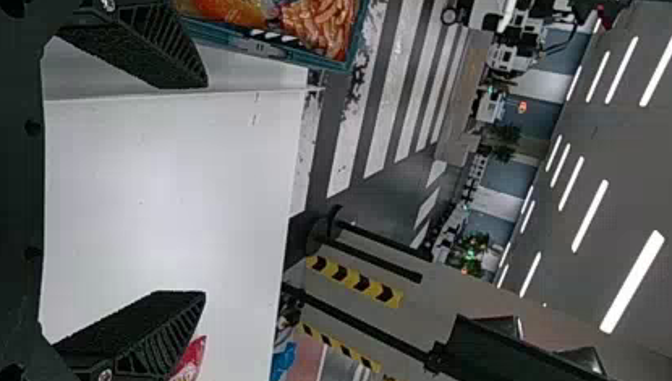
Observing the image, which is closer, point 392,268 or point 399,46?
point 392,268

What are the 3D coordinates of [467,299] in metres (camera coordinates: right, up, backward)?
(1.024, -0.848, -2.727)

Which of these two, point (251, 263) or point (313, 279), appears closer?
point (251, 263)

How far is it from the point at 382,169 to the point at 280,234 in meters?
3.223

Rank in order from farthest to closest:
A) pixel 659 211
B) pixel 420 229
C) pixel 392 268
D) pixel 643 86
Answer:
pixel 420 229, pixel 643 86, pixel 659 211, pixel 392 268

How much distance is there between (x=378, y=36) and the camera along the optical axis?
266.6 cm

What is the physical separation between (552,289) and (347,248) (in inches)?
200.84

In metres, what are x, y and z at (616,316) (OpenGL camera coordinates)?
(2.850, -1.287, -3.520)

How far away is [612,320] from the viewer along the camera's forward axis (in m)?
3.560

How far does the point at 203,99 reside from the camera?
1.495 feet

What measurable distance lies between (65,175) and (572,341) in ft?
10.074

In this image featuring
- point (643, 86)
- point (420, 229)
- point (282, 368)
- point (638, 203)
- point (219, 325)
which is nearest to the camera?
point (219, 325)

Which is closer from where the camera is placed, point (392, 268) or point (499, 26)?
point (392, 268)

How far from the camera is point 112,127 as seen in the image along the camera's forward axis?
0.361 m

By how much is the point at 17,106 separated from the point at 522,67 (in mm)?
10162

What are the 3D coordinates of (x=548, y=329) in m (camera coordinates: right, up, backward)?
(1.553, -1.021, -2.539)

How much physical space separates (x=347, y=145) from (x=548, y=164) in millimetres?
11384

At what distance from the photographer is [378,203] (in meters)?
4.187

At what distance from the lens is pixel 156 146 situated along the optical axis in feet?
1.363

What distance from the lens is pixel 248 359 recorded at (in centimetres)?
80.5

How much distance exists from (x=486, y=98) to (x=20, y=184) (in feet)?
30.276

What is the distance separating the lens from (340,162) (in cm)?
281.8

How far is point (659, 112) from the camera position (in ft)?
14.186
